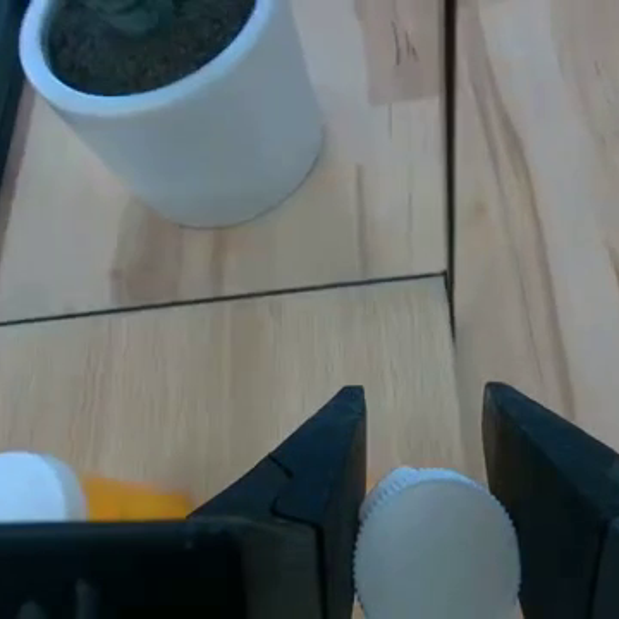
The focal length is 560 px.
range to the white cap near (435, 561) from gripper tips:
3.7 centimeters
